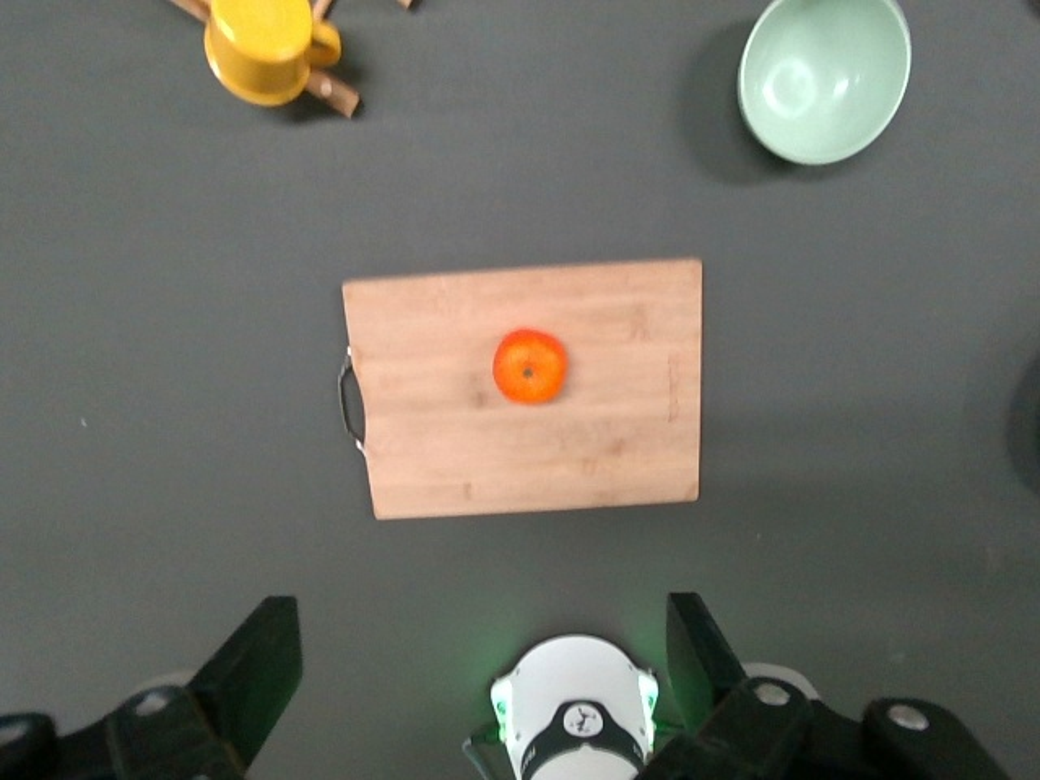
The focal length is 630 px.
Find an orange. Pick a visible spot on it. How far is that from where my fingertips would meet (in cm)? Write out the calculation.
Where the fingertips would meet: at (485, 635), depth ~ 16.4 cm
Orange: at (528, 369), depth ~ 53.9 cm
Ahead = object depth - fingertip depth = 53.9 - 16.4 = 37.5 cm
Right of the fingertips ~ 1.4 cm
Down from the fingertips ~ -8.6 cm
Distance = sqrt(ahead**2 + right**2 + down**2) = sqrt(37.5**2 + 1.4**2 + (-8.6)**2) = 38.5 cm
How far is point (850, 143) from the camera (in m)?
0.518
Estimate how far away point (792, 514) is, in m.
0.655
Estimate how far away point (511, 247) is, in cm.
57.9
